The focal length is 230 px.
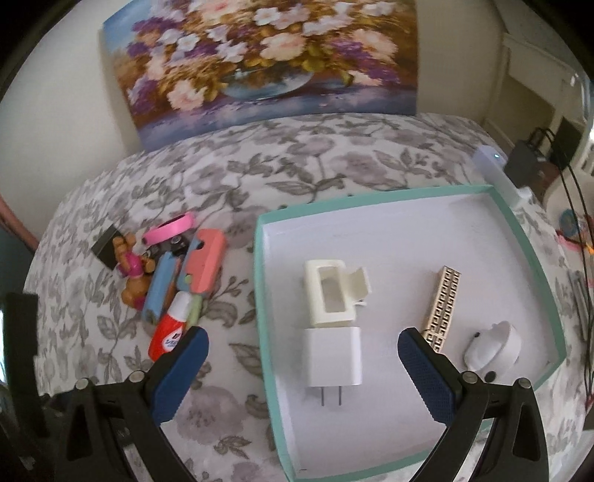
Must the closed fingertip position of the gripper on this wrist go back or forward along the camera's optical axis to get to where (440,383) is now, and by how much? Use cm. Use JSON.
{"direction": "back", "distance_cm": 6.7}

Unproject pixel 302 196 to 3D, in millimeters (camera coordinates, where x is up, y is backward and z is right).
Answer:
(74, -253, 2)

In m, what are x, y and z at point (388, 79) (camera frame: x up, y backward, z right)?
(0.326, -0.290, 0.156)

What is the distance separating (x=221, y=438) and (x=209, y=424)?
0.052 feet

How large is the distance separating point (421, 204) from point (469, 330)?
0.461 feet

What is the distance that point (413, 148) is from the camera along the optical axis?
0.934 feet

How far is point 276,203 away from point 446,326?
0.698ft

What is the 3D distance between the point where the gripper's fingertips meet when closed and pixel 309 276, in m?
0.048

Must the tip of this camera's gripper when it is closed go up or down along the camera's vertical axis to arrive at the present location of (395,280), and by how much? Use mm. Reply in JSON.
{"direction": "up", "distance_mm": 19}

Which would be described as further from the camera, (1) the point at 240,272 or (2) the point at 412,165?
(2) the point at 412,165

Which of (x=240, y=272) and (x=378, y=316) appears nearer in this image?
(x=378, y=316)

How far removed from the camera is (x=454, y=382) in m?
0.059

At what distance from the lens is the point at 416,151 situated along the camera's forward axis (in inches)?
11.03

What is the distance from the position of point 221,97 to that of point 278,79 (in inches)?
4.36

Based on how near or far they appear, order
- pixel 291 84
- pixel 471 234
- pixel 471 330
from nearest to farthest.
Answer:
1. pixel 471 330
2. pixel 471 234
3. pixel 291 84

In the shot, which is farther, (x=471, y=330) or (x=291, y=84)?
(x=291, y=84)

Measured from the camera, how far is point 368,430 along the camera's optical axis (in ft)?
0.440

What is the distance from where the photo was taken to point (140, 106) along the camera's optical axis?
12.09 inches

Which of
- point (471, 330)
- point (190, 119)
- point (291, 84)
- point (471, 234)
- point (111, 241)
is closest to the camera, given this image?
point (471, 330)

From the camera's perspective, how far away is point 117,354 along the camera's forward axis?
18.3cm

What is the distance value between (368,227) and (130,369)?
0.971ft

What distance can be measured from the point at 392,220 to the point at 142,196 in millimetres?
381

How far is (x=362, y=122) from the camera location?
332 mm

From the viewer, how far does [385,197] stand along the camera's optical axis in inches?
8.20

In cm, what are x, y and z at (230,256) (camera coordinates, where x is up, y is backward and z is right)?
(0.5, -22.7, -7.2)

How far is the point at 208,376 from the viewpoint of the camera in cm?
17.0

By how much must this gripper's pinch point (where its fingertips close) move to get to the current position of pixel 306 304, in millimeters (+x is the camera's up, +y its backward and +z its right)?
(0, -61, 4)
